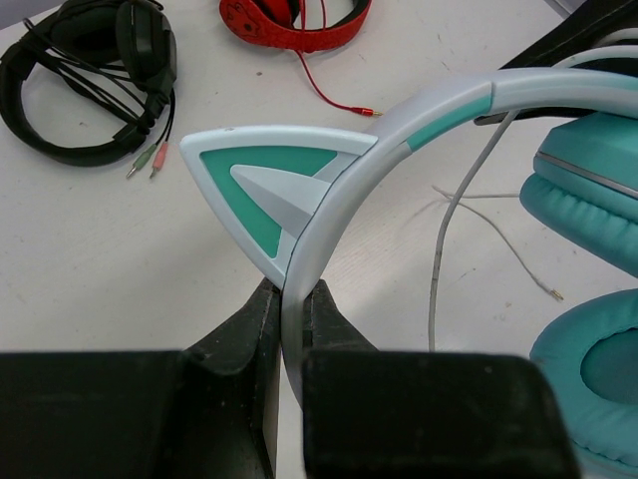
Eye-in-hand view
Need to know if the spot at pixel (154, 262) is further from the camera than the pale headband at (328, 214).
Yes
How much distance separates the camera from the cat-ear point at (267, 186)? Use m. Number only.
0.110
What is the distance between the camera and the spot at pixel (568, 364)? Use m. Number only.
0.162
How far is the spot at pixel (467, 223) from where the picture was taken? Use m. Number only.
0.423
